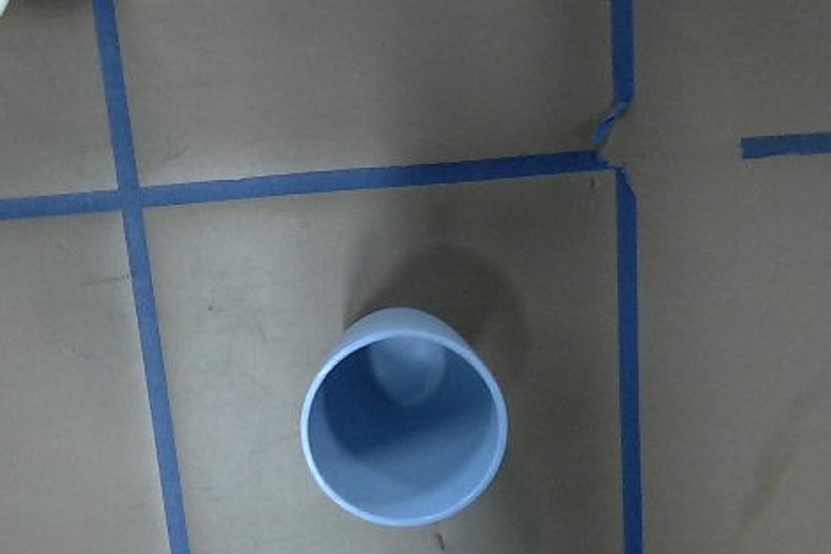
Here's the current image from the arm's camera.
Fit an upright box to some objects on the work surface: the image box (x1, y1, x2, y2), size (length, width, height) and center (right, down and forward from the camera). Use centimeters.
- blue plastic cup: [302, 309, 508, 528]; [8.0, 8.0, 9.8]; [-0.6, 5.1, 36.5] cm

